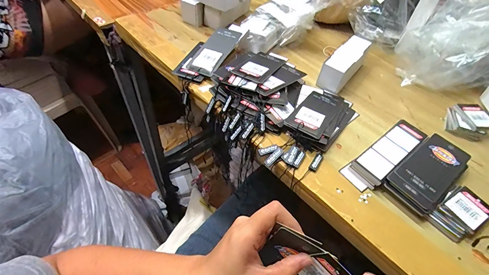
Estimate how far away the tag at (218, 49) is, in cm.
44.1
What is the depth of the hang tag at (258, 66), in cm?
42.0
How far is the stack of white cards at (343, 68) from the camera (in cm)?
44.3
